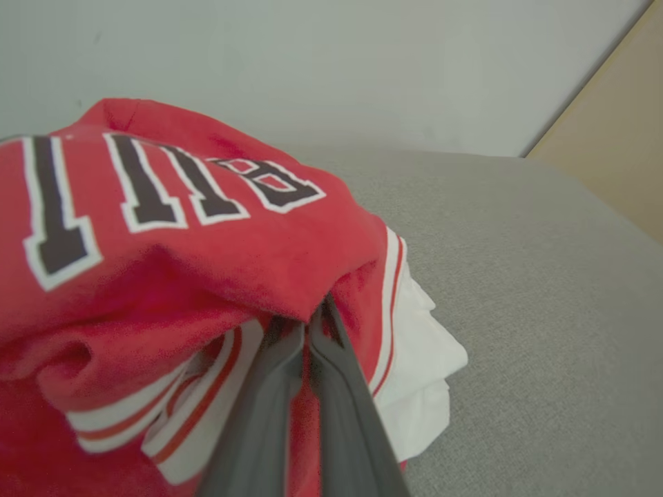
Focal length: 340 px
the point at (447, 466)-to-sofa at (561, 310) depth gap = 12.3 cm.
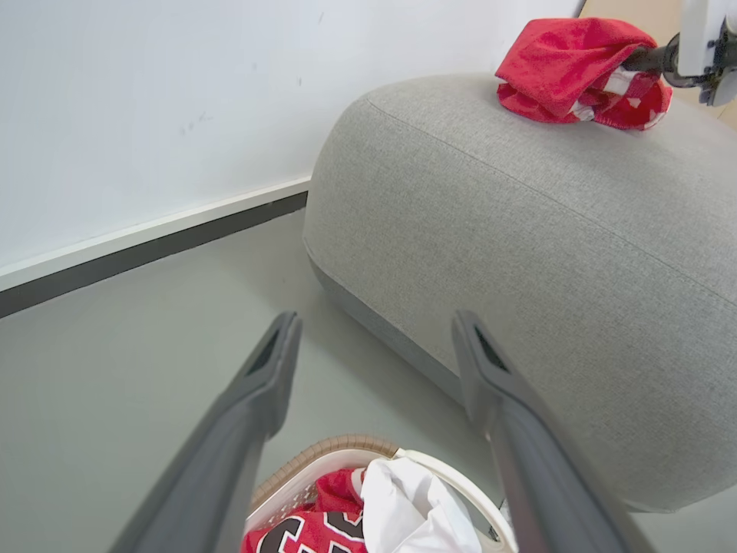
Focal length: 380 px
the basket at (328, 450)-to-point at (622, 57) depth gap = 6.0 cm.
